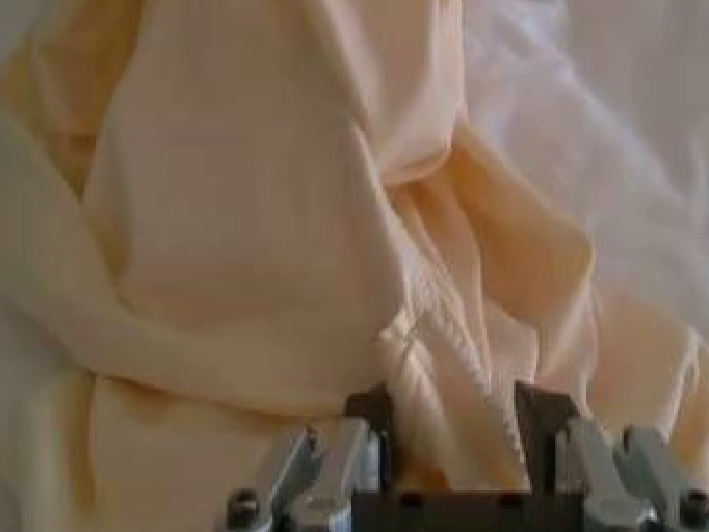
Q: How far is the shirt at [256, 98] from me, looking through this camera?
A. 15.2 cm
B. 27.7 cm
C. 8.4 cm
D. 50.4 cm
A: B
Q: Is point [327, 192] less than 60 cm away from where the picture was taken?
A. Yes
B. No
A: A
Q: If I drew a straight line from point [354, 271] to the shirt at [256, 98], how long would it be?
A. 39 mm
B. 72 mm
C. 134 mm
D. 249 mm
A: B
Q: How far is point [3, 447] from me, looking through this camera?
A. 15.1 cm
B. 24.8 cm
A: B
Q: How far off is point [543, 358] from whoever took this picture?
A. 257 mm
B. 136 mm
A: A
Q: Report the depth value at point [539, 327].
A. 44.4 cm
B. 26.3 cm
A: B
